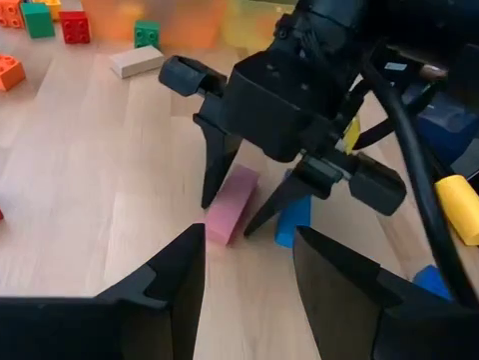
1. To back off from the yellow block located at column 478, row 226, should the gripper slide right or left?
Left.
2. Using the yellow block located at column 478, row 226 as the anchor, say whether the long blue block located at column 295, row 214 is right or left of it in the image.
Left.
3. Would the gripper's fingertips pass the yellow block located at column 478, row 226 on a forward move of 7 cm?
Nope.
